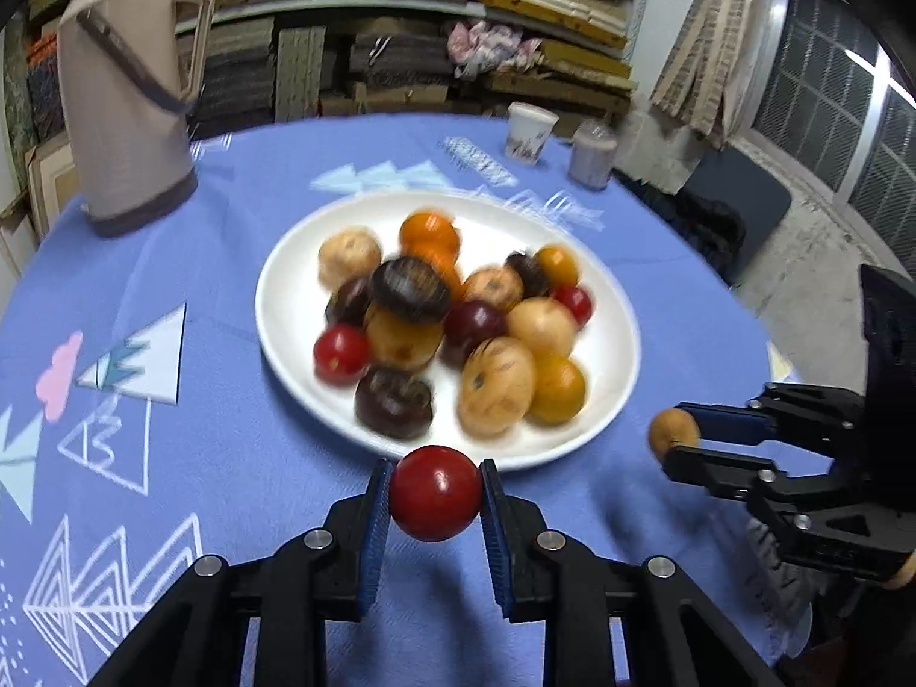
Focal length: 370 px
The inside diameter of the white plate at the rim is 23.8 centimetres.
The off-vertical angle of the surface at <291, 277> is 42°.
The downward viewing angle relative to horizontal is 48°.
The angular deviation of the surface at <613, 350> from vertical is 39°.
